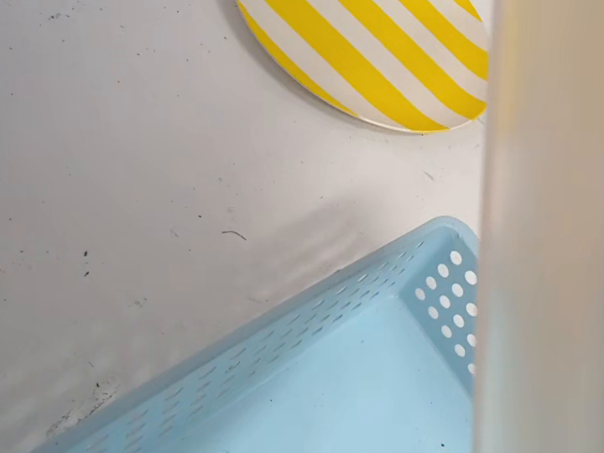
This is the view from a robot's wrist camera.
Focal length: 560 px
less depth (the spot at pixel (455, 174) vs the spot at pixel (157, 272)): The spot at pixel (157, 272)
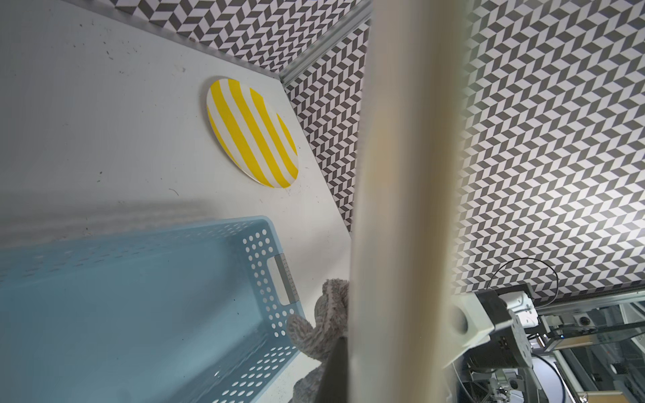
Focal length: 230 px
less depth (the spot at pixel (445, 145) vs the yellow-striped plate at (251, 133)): The spot at pixel (445, 145)
